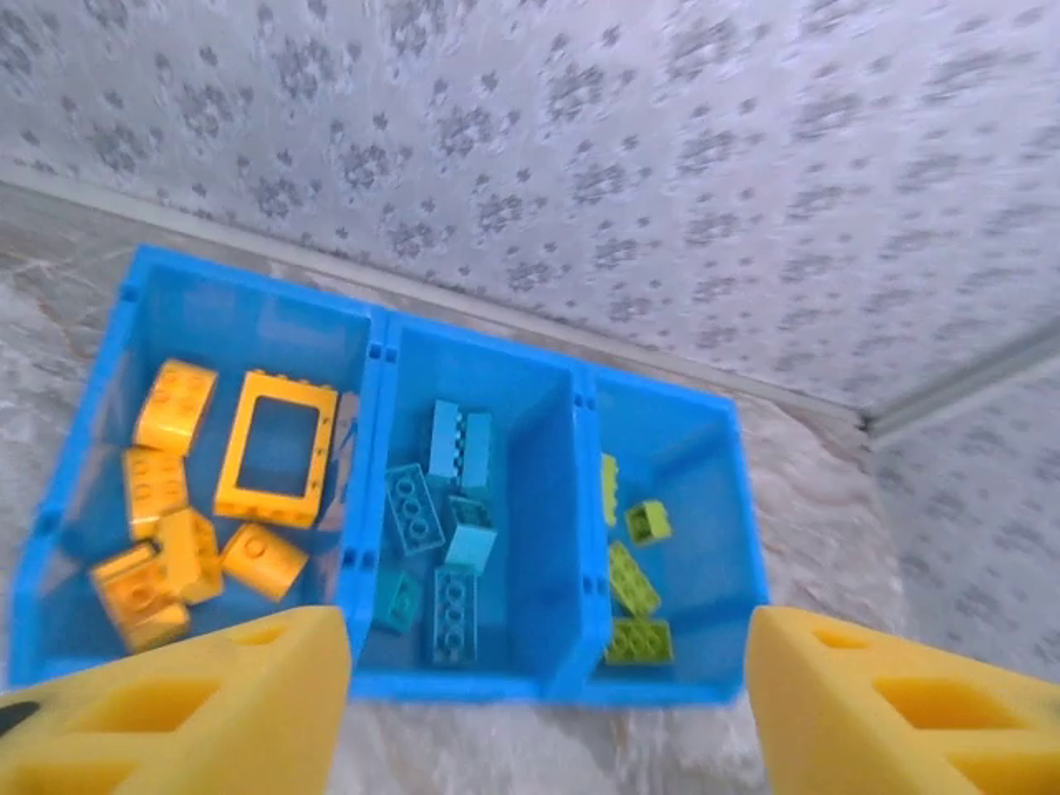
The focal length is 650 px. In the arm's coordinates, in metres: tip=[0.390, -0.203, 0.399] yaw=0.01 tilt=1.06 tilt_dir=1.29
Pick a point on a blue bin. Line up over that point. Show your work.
Blue bin: pixel (249, 307)
Spot straight below the gripper: (254, 748)
Offset right in the picture ≈ -0.066 m
Offset up in the picture ≈ 0.246 m
Picture right, in the arm's axes = (cos(yaw), sin(yaw)) = (cos(0.01), sin(0.01)) = (1.000, 0.010)
Picture up, in the arm's axes = (-sin(yaw), cos(yaw)) = (-0.010, 1.000)
Move = offset right · picture right + offset up · picture up = -0.066 · (1.000, 0.010) + 0.246 · (-0.010, 1.000) = (-0.068, 0.245) m
Goal = tip + move = (0.390, -0.203) + (-0.068, 0.245) = (0.322, 0.042) m
Length of the move = √((-0.068)² + 0.245²) = 0.254 m
Lined up before moving (within 0.02 m)? 0.254 ≥ 0.02, so no
